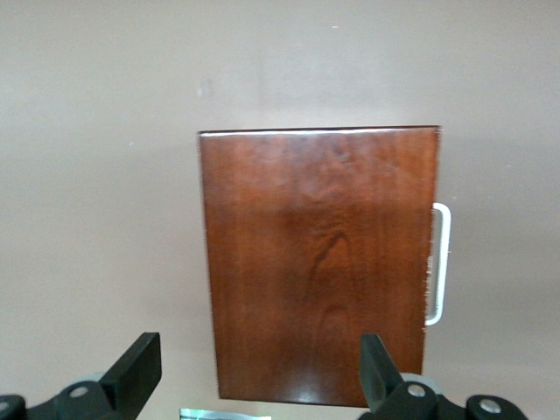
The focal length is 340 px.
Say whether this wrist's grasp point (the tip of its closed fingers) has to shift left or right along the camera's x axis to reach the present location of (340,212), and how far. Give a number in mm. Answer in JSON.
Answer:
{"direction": "right", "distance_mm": 74}

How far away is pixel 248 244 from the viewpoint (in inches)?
15.54

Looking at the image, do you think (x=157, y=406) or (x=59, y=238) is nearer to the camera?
(x=59, y=238)

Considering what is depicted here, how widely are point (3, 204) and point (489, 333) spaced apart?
0.95m

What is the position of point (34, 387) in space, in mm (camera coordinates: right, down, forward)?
(-552, 386, 749)

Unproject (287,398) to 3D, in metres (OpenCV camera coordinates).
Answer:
(0.006, 0.239, 0.436)

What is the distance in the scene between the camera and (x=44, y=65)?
0.59 metres

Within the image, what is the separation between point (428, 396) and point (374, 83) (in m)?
0.52

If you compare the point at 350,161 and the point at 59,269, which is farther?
the point at 59,269

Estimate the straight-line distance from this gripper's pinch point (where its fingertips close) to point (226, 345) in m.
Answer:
0.29

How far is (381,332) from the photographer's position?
399mm

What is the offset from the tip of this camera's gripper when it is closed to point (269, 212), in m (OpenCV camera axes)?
(-0.004, -0.064, 0.219)

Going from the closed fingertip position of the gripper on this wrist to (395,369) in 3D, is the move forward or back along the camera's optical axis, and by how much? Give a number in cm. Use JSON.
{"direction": "back", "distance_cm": 4.7}

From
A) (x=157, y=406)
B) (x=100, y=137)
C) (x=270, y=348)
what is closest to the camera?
(x=270, y=348)

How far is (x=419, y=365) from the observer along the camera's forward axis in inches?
15.85

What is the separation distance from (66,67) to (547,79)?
78.1cm

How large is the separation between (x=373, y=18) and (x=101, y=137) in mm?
501

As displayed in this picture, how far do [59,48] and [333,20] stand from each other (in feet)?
1.54

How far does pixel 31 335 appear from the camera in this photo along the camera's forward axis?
0.72 m

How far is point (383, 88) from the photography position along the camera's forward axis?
53.6 cm

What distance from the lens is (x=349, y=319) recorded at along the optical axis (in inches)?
15.77

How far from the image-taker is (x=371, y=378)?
0.421 ft

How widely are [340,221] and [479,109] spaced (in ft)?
1.09

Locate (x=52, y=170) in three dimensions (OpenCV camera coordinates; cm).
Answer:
(-43.2, -8.2, 63.2)

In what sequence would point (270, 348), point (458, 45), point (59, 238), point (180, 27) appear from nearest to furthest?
point (270, 348) → point (458, 45) → point (180, 27) → point (59, 238)

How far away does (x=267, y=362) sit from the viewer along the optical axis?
1.400ft

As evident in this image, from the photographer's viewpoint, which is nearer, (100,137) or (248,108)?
(248,108)
